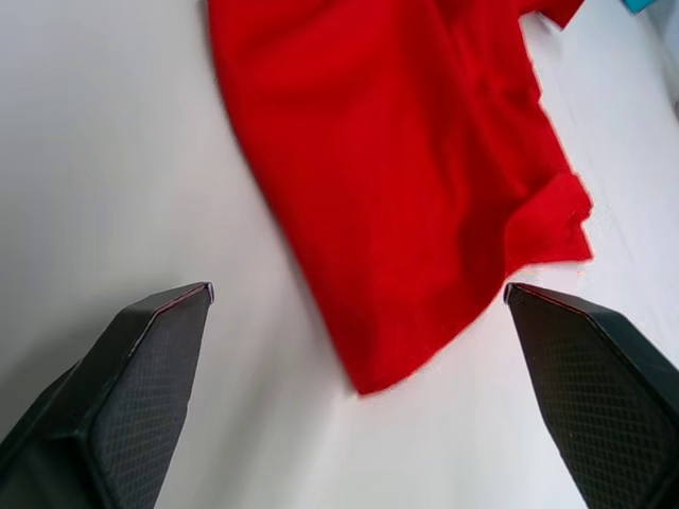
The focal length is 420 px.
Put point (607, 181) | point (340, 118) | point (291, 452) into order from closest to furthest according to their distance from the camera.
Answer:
point (291, 452)
point (340, 118)
point (607, 181)

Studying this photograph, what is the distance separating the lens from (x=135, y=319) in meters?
0.07

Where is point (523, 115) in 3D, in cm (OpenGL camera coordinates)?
(10.4, 7.7, -23.4)

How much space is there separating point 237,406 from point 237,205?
61 millimetres

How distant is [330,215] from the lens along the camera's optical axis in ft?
0.49

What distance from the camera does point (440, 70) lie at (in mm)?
207

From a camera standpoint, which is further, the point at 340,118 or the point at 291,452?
the point at 340,118

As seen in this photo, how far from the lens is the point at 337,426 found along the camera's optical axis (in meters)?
0.13

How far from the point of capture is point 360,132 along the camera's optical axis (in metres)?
0.17

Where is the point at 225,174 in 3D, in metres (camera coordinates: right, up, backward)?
(-0.038, 0.025, -0.136)

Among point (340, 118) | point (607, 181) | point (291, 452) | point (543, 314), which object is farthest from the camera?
point (607, 181)

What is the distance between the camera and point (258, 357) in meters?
0.12

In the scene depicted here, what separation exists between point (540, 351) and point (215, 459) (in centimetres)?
8.3

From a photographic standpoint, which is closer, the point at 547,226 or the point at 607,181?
the point at 547,226

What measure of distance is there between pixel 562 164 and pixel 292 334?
193 millimetres

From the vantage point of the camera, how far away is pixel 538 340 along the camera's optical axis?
88mm

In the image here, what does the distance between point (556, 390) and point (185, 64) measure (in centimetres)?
14.8

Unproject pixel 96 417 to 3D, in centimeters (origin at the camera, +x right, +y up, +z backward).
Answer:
(-3.3, -2.2, -5.5)

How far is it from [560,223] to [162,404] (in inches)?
7.86

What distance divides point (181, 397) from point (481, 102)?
20.5cm

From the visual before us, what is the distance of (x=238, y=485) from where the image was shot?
0.350 ft

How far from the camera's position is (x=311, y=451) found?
0.12 metres

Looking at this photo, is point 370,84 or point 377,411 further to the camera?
point 370,84
